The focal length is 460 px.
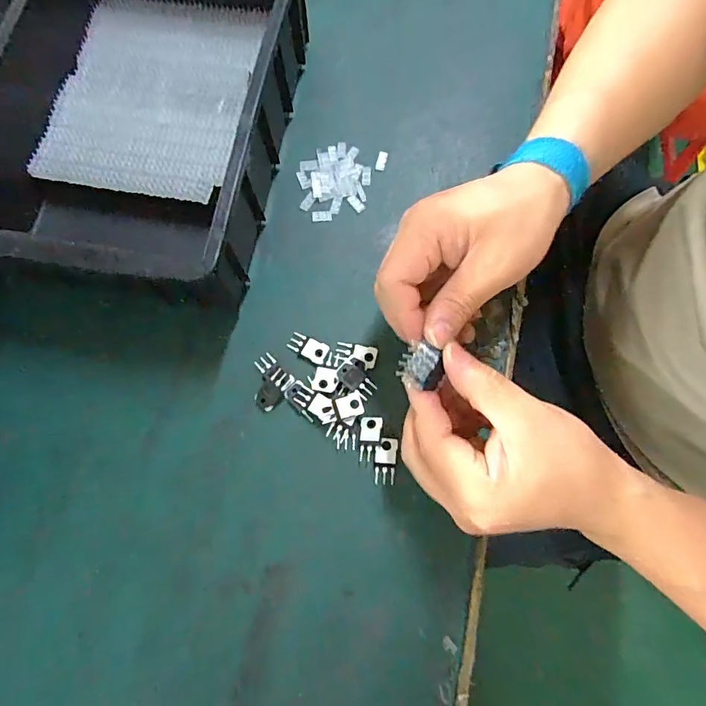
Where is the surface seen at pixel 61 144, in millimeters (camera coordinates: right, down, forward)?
(-230, -164, 358)

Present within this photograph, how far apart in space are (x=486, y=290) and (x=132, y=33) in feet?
1.249

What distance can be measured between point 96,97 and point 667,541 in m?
0.505

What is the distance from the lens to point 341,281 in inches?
13.92

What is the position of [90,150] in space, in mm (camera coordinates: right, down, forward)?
(-205, -158, 356)

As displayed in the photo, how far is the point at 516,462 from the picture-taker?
0.748 feet

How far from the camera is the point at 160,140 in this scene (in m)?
0.361

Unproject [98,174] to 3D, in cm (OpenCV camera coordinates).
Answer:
(-19.7, -13.8, 35.2)

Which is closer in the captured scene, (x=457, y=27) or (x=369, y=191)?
(x=369, y=191)

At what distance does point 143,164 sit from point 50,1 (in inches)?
6.90

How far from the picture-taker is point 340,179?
0.377m

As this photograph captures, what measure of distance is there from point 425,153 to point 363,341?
174 mm

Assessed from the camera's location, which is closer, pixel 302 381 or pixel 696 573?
pixel 696 573

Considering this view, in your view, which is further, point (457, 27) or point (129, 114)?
point (457, 27)

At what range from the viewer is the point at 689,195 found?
0.326 m

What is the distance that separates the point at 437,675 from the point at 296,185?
1.200 feet

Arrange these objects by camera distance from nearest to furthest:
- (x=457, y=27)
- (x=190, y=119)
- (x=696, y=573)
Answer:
(x=696, y=573)
(x=190, y=119)
(x=457, y=27)

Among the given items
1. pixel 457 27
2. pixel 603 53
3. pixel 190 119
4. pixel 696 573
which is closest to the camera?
pixel 696 573

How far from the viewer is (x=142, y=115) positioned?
0.368m

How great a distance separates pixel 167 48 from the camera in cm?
38.4

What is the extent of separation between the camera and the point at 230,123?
364 mm

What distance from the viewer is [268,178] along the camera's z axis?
38.4cm

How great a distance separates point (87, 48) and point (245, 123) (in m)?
0.209
